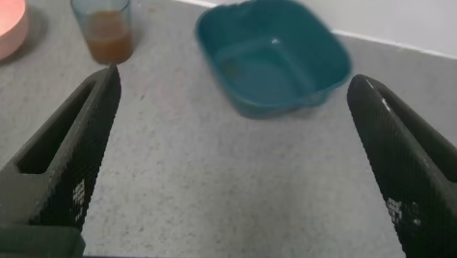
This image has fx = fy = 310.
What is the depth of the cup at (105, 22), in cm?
44.1
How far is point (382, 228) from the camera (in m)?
0.398
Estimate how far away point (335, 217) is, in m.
0.401
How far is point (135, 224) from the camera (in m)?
0.375
